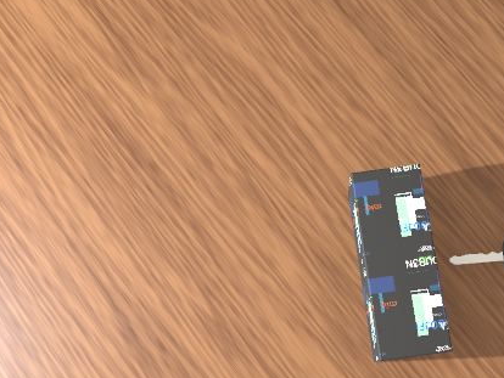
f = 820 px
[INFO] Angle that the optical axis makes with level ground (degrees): 77
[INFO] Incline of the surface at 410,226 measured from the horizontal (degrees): 0
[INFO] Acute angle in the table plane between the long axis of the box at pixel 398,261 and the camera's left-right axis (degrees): 83
